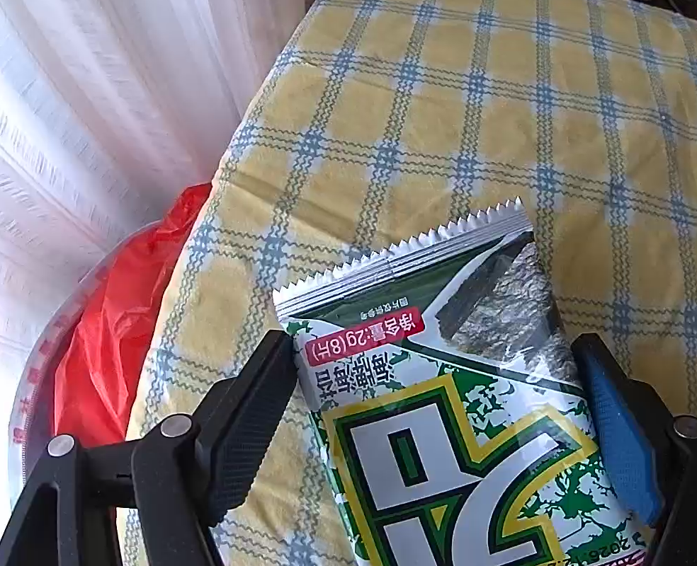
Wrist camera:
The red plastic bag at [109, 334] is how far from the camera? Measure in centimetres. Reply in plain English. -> In this image, the depth of the red plastic bag at [109, 334] is roughly 24.7 centimetres.
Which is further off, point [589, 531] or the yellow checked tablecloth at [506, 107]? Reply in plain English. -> Of point [589, 531] and the yellow checked tablecloth at [506, 107], the more distant from the viewpoint is the yellow checked tablecloth at [506, 107].
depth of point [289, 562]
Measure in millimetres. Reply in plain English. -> In camera coordinates, point [289, 562] has a depth of 109 millimetres.
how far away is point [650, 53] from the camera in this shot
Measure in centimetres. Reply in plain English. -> The distance from the camera to point [650, 53] is 15.8 centimetres.
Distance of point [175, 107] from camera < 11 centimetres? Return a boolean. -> False
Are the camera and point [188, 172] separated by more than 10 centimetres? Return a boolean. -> True
